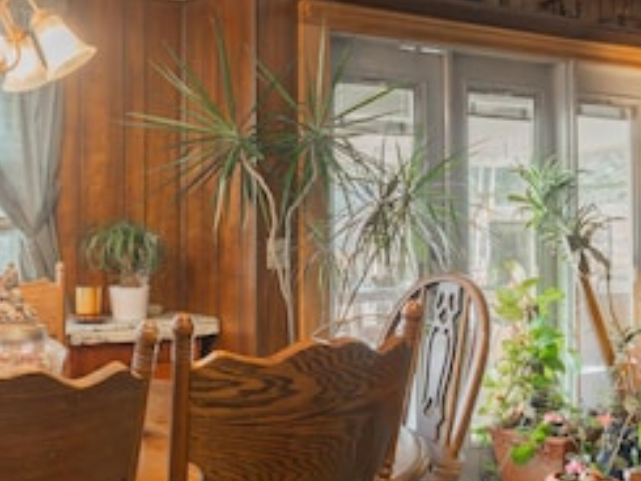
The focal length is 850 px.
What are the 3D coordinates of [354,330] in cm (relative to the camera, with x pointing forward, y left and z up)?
(402, -14, -42)

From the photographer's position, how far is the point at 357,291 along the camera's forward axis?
369 cm

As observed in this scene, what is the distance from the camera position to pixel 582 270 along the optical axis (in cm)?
460

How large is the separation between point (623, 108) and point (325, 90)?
2164 mm

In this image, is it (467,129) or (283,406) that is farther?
(467,129)

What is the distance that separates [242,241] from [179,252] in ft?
1.42

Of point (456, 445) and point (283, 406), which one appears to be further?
point (456, 445)

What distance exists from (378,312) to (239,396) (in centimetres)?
289

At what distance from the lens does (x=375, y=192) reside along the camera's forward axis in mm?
3679

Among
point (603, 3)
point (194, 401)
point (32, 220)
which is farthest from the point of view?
point (603, 3)

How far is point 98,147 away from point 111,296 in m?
0.69

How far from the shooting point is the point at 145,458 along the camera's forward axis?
5.56 ft

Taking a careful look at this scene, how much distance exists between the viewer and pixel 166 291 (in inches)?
154

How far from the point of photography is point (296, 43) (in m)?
3.77

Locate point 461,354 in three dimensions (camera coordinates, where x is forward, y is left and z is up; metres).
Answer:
(2.29, -0.34, -0.30)

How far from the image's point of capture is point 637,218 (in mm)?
5281

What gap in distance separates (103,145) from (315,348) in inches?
108

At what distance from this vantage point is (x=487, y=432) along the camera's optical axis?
13.6ft

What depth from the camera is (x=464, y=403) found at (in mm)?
2212

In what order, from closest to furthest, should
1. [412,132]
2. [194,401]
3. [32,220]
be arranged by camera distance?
[194,401] < [32,220] < [412,132]

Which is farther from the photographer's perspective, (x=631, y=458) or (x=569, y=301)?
(x=569, y=301)

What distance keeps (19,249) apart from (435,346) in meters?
1.99

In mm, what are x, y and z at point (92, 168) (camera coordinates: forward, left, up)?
(3726, 1023, 329)
